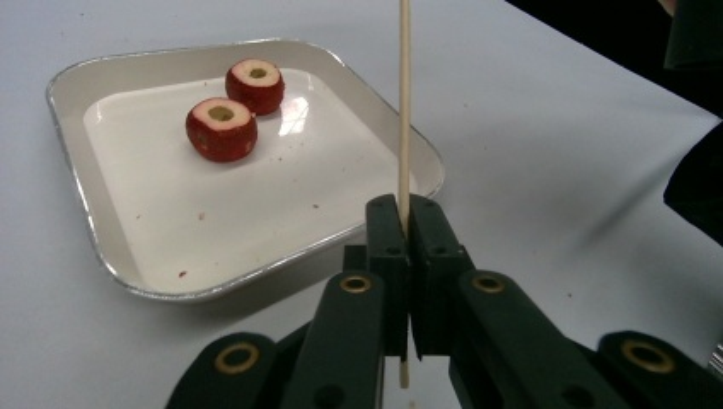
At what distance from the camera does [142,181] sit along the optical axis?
0.528 ft

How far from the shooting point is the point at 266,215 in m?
0.162

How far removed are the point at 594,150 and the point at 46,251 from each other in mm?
312

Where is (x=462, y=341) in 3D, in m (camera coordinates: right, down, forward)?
(0.019, 0.026, 0.070)

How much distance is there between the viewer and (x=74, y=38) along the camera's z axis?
224 mm

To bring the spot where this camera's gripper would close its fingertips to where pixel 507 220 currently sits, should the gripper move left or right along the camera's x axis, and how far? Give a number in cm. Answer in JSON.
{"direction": "right", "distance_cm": 6.7}

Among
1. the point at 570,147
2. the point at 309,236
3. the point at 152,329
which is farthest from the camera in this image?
the point at 570,147

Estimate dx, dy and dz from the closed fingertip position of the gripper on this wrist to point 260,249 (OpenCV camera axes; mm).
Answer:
(-51, 11, 37)

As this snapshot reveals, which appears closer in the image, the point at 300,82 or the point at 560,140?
the point at 300,82

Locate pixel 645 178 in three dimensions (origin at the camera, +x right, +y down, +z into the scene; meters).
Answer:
(0.193, -0.018, 0.249)

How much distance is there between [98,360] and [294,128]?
13.5 cm

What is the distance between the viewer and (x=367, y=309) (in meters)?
0.063

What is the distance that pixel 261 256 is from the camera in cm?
14.9

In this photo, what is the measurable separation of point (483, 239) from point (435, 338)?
11.7 cm

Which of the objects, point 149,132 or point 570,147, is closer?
point 149,132

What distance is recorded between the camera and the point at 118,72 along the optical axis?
190mm

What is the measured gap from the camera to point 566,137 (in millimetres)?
266

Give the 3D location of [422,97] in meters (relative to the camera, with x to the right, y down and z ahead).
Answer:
(0.042, -0.076, 0.262)

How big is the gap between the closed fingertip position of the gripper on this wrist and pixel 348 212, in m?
0.062

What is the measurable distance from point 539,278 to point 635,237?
8.0 centimetres

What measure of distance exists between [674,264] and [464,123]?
0.142 m

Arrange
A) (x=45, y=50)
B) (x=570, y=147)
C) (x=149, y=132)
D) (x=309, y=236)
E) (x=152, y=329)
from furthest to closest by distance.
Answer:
(x=570, y=147)
(x=45, y=50)
(x=149, y=132)
(x=309, y=236)
(x=152, y=329)

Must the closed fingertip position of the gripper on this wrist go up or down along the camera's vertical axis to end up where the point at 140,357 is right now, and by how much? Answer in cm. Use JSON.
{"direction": "down", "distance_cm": 4.2}

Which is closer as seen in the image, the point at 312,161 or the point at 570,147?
the point at 312,161

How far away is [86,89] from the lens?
0.181 m

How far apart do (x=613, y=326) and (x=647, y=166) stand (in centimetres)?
15.6

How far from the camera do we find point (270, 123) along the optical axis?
20.3 cm
